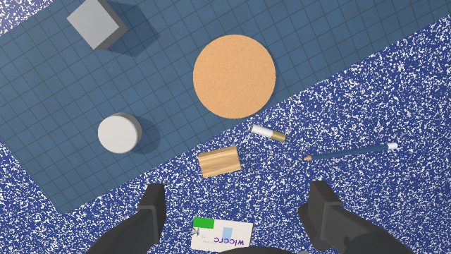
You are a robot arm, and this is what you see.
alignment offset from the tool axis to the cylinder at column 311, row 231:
right by 101 millimeters and down by 130 millimeters
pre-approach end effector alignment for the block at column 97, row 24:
left by 136 millimeters and up by 105 millimeters
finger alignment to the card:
left by 10 millimeters and down by 176 millimeters
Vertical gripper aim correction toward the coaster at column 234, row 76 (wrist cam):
up
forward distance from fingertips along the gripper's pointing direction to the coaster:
188 millimeters
